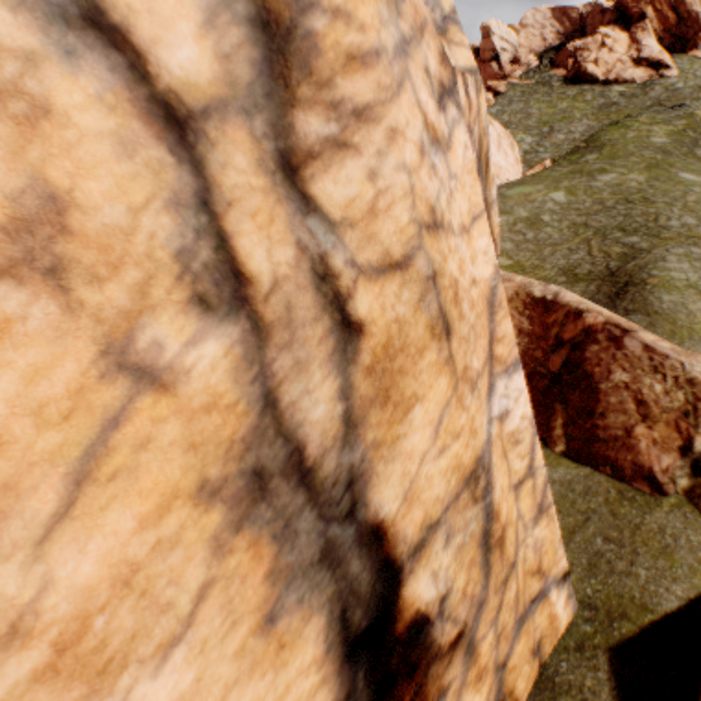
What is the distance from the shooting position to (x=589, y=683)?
8.77 m

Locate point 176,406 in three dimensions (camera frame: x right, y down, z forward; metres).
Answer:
(-0.95, 0.29, 3.57)

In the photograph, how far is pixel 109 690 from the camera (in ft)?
11.9

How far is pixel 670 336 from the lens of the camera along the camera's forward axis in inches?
586

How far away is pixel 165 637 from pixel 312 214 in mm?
2774

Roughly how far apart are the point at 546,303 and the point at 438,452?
38.5 ft

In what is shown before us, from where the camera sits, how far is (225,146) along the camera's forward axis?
3.71 metres

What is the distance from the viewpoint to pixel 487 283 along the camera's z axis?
7151 millimetres

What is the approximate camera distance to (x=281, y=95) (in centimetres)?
400

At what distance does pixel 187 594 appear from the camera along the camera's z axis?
3909 mm

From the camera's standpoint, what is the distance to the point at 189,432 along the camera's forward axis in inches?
145

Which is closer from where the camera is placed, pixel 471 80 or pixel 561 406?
pixel 471 80

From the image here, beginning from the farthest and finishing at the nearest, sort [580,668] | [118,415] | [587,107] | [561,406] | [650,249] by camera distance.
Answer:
1. [587,107]
2. [650,249]
3. [561,406]
4. [580,668]
5. [118,415]

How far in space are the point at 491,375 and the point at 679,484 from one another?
259 inches

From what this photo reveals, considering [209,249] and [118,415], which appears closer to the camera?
[118,415]

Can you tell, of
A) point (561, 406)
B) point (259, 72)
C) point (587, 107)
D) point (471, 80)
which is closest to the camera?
point (259, 72)

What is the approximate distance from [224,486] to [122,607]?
0.78 meters

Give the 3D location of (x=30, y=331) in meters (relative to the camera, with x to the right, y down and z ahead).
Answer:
(-1.41, -0.11, 2.89)

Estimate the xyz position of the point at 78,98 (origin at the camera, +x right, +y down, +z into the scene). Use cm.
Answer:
(-133, -126, 299)

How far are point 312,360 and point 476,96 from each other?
17.7 ft

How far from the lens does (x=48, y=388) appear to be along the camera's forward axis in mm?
3014

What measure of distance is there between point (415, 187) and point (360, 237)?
84cm

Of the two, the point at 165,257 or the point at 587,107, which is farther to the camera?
the point at 587,107
